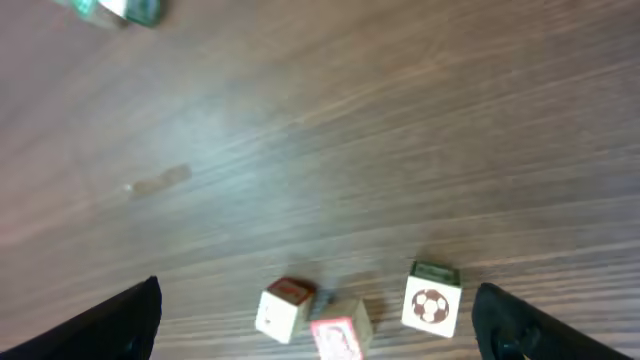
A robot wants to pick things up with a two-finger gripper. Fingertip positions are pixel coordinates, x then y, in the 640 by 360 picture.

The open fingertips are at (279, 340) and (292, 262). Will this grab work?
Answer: Yes

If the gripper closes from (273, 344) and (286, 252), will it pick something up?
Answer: Yes

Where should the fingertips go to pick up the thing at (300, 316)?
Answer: [[270, 340], [304, 261]]

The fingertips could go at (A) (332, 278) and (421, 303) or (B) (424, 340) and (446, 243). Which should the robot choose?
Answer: B

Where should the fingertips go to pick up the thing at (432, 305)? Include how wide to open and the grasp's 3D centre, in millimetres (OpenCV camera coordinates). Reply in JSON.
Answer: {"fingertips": [[392, 281], [476, 304]], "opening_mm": 52, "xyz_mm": [74, 72, 206]}

